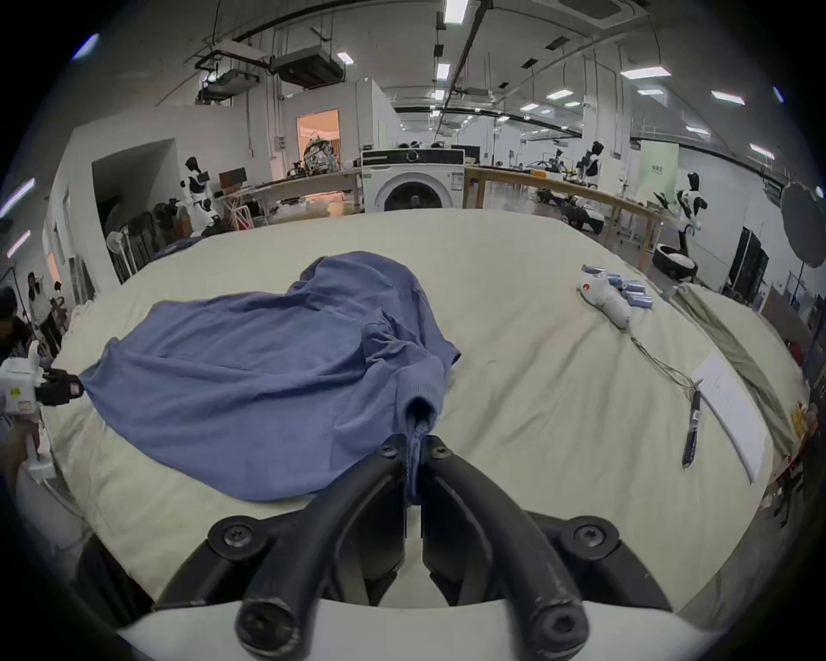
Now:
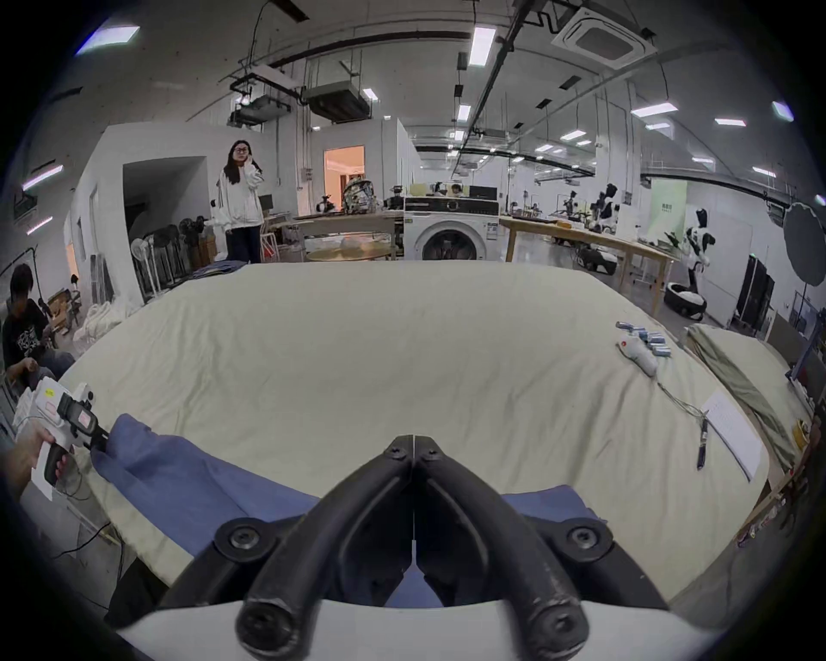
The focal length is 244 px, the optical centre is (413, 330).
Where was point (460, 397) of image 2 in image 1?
[339, 345]
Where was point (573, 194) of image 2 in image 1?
[559, 152]
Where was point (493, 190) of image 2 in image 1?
[476, 149]
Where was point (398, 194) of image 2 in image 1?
[368, 153]
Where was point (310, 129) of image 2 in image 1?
[282, 98]
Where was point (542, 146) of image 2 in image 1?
[527, 105]
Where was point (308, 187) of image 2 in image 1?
[282, 156]
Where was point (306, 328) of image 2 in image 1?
[226, 287]
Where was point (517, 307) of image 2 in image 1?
[457, 248]
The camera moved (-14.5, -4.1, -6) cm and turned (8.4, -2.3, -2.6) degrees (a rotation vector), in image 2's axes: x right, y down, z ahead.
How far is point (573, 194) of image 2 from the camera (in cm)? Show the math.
In image 1: (559, 152)
Lens distortion: too large to triangulate
Depth by eye ≈ 478.1 cm
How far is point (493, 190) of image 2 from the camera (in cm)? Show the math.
In image 1: (476, 149)
Lens distortion: too large to triangulate
Depth by eye ≈ 672.2 cm
